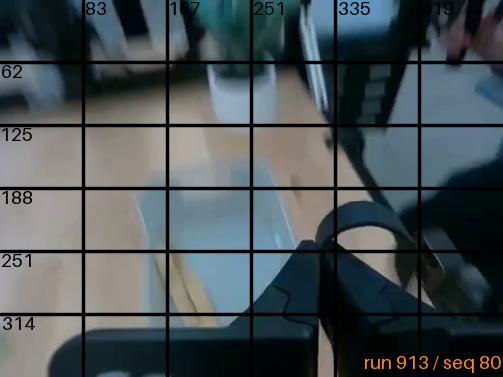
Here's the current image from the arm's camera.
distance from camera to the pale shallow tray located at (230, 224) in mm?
405 mm.
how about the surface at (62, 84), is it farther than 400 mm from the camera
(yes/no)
Yes.
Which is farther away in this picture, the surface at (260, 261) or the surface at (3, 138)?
The surface at (3, 138).
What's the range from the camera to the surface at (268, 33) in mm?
405 mm.
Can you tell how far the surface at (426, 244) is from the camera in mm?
317 mm.
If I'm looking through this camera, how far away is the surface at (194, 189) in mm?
367 mm.
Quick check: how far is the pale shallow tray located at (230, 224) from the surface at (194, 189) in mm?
67 mm.
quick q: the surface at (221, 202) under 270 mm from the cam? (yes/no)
No.
